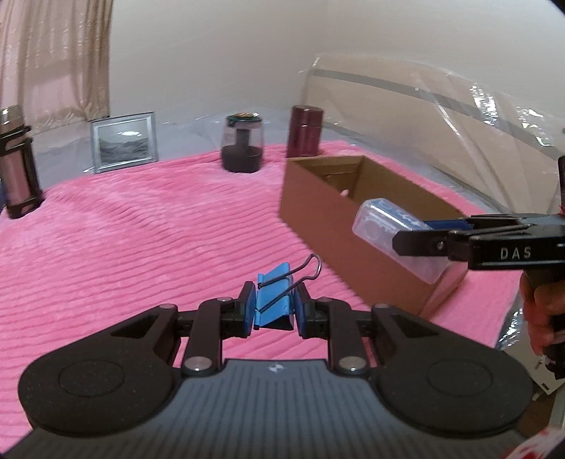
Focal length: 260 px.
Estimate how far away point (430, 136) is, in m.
1.029
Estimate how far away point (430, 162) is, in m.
1.053
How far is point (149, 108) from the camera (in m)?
1.161
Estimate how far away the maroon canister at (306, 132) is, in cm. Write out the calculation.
Physical size ~ 10.8 cm
Opposite edges: (288, 130), (321, 134)
Size in the image = sqrt((321 - 288)**2 + (134 - 130)**2) = 33 px
Distance = focal length * physical size / size in the image = 260 * 10.8 / 33 = 85.1 cm
